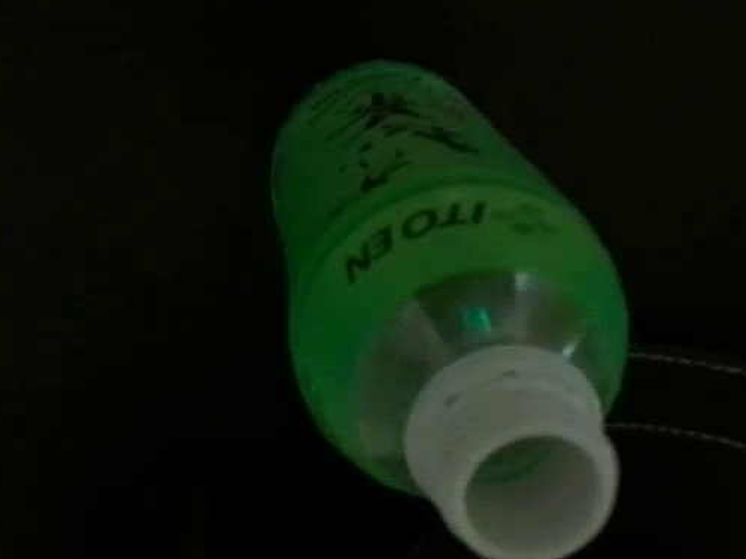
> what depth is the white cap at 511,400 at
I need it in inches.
6.6 inches
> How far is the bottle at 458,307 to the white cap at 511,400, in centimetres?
2.6 centimetres
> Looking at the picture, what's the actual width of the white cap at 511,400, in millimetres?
31 millimetres
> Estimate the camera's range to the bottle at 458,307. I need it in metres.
0.187 metres
